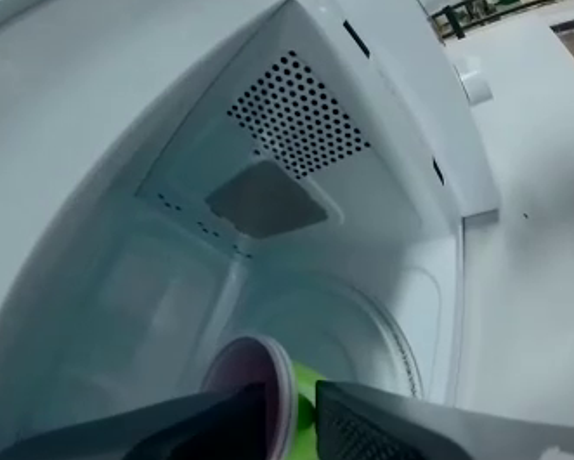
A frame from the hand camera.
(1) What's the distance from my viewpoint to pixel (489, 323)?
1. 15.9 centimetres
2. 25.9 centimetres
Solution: 1
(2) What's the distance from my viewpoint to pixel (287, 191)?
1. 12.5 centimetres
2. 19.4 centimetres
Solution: 2
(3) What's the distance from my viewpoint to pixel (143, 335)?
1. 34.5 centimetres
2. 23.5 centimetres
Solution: 2
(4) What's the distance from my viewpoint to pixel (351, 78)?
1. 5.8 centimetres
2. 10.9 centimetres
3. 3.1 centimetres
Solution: 2
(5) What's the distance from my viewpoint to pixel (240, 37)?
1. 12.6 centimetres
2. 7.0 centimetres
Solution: 2
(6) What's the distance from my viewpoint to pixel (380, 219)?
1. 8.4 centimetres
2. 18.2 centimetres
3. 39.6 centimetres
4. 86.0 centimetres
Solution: 2
